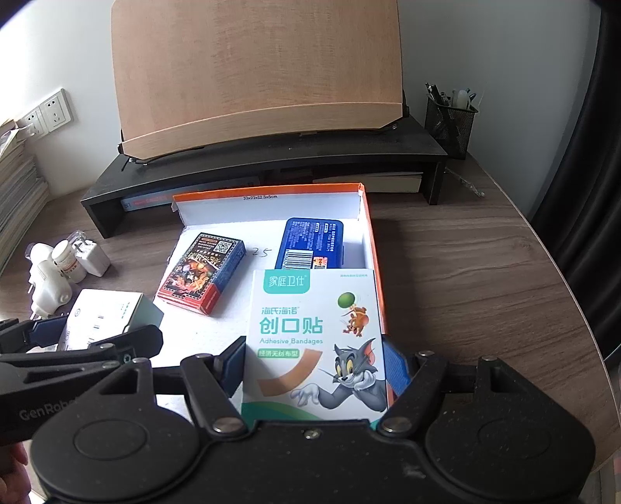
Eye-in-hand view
Is the distance from the camera to the surface at column 293, row 47 greater than the distance to the adhesive-bandage box at column 314, row 333?

yes

From the camera's point of view, is the surface at column 304, row 343 or the surface at column 136, row 54 farther away?

the surface at column 136, row 54

From the camera, how far is the surface at column 239, row 255?

about 0.296 m

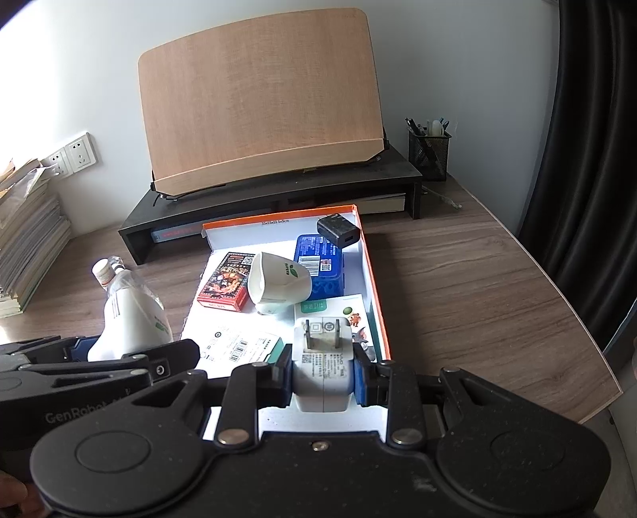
Is the distance from the camera to the white two-prong charger at column 323, row 359 greater than the distance to the blue box at column 319, row 259?

no

From the camera's point of view, is the surface at column 186, row 239 or the red card deck at column 223, row 285 farther away?

the surface at column 186, row 239

From the camera, how far is the black charger at column 339, row 231?

about 0.346 m

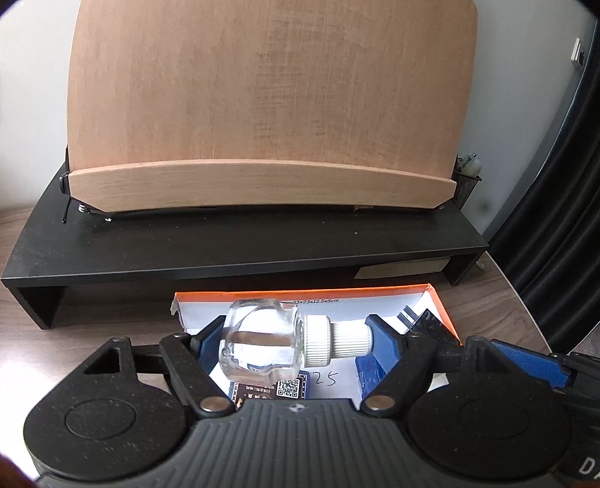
Is the distance from the camera to the surface at column 429, row 124 greater than the distance to the surface at column 232, row 312?

yes

From the camera's point of view, is the surface at column 160, row 425 or the surface at column 488, row 369 farther away?

the surface at column 488, row 369

From the camera, how far is the surface at column 76, row 143?

about 0.153 m

